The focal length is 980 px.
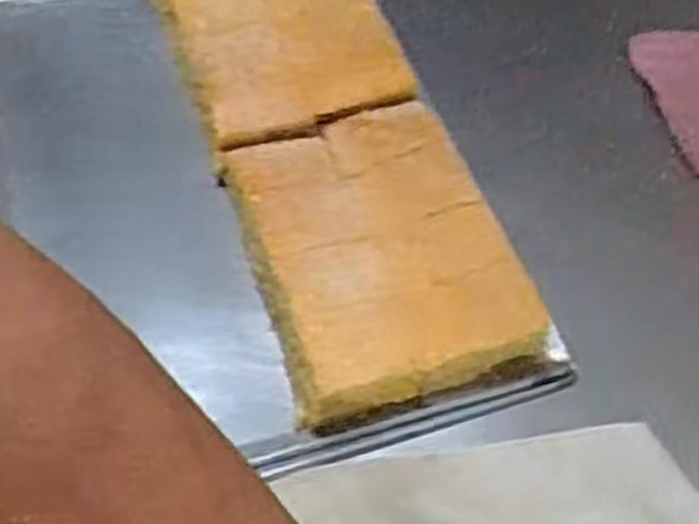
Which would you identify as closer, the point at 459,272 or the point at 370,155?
the point at 459,272

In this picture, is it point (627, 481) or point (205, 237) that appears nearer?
point (627, 481)

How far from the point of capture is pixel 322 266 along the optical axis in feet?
1.993

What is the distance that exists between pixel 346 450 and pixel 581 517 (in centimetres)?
14.4

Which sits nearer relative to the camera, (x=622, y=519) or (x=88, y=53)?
(x=622, y=519)

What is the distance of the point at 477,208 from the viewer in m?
0.643

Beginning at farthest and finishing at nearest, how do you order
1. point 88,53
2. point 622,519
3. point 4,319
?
point 88,53 → point 622,519 → point 4,319

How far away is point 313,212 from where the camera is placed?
0.641 meters

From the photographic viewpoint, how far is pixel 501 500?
572 millimetres

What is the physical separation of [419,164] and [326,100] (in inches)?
3.88

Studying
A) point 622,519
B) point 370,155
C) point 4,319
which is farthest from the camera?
point 370,155

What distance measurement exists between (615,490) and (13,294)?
39.7 cm

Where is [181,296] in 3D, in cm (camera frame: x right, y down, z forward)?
(-11.5, 2.4, 67.5)

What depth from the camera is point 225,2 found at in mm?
749

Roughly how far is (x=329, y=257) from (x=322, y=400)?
0.309 ft

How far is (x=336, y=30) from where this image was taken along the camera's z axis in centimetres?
74.3

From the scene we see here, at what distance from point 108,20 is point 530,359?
0.424 metres

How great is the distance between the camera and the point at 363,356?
0.569 m

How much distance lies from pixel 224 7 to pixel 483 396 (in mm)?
355

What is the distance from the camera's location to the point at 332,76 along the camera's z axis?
731 mm

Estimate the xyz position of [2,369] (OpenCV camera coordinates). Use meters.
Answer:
(-0.104, 0.032, 0.298)

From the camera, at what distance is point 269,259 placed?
0.612 meters

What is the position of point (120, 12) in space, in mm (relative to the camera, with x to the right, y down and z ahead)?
(-182, -199, 785)
